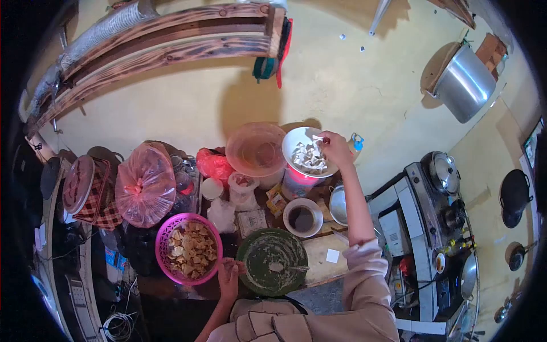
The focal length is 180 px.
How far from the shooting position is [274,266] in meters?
0.59

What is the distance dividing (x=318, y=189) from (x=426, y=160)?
1040mm

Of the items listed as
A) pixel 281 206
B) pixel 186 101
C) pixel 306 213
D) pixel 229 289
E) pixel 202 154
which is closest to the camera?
pixel 229 289

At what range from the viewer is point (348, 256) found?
349mm

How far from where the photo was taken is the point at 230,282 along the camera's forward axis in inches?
14.38

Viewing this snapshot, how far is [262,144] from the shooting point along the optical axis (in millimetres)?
604

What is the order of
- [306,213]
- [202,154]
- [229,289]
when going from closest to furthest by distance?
[229,289], [202,154], [306,213]

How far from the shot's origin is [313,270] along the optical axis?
592 millimetres

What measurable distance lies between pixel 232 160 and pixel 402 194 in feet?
4.27

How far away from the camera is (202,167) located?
2.086 feet

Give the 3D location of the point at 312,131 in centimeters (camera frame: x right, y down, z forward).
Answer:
(10.7, -13.5, 57.2)

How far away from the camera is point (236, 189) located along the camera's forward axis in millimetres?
577

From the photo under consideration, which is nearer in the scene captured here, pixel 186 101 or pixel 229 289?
pixel 229 289

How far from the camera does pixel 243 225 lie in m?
0.62

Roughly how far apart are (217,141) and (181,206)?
316 millimetres

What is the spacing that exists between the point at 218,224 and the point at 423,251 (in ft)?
4.69

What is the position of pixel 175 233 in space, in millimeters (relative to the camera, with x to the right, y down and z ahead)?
(-395, 231, 539)

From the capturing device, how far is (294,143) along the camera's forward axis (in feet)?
1.89

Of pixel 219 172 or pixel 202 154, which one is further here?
pixel 202 154

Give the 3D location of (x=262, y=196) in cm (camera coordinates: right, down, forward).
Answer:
(-7.2, 9.6, 68.2)

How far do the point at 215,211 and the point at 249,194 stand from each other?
14.4cm

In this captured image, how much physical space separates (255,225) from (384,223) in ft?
4.75
